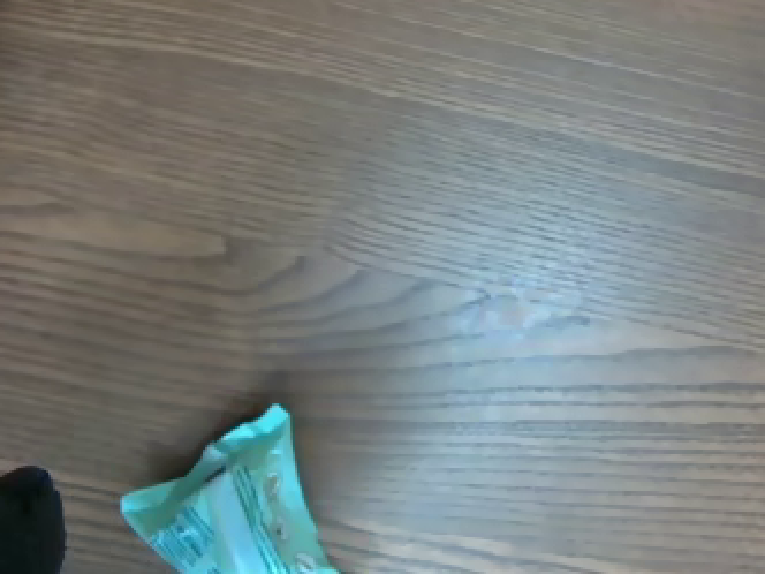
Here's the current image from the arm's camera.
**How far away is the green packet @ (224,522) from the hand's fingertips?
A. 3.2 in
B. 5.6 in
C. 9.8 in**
C. 9.8 in

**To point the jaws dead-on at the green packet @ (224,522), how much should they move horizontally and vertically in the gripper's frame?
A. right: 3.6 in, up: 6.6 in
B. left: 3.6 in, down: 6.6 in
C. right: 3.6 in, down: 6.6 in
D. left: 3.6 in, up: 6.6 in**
B. left: 3.6 in, down: 6.6 in

